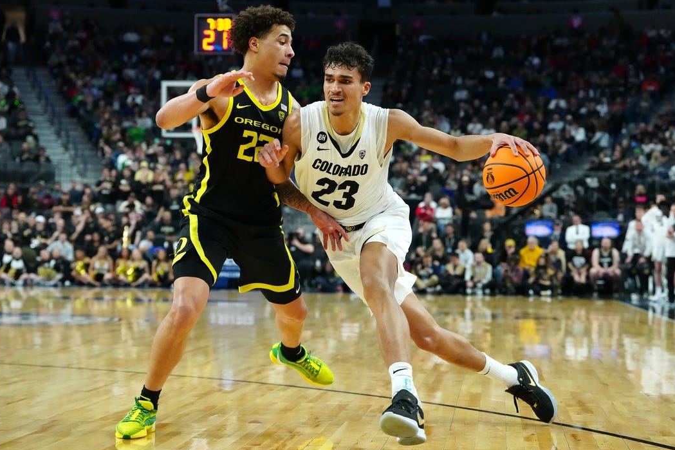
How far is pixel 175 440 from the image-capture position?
4041 mm

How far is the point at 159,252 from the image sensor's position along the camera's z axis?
16.4 meters

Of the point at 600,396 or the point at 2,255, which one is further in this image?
the point at 2,255

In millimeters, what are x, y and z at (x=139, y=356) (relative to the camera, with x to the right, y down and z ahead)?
(-1784, 1191, 7030)

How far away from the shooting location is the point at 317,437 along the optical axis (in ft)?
13.6

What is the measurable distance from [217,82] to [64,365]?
3522 mm

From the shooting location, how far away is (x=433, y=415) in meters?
4.76

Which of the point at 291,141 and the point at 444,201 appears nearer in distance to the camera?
the point at 291,141

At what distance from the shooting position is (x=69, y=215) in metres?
18.4

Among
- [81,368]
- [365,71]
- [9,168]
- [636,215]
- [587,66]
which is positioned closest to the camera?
[365,71]

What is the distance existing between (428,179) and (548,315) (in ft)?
23.7

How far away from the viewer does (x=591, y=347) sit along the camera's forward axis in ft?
26.1

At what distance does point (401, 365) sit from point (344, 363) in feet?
9.90

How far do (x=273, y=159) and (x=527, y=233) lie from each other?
12.5 meters

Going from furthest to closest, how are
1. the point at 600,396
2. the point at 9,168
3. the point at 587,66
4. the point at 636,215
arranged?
the point at 587,66, the point at 9,168, the point at 636,215, the point at 600,396

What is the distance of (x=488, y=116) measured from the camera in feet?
75.4

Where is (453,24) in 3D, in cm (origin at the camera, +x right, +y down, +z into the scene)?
(434, -747, 2901)

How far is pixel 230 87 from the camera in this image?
4115 mm

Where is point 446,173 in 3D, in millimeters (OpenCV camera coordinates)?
(2572, -1218, 18431)

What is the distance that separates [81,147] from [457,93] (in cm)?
1180

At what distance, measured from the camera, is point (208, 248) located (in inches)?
175

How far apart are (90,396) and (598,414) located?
10.8 ft
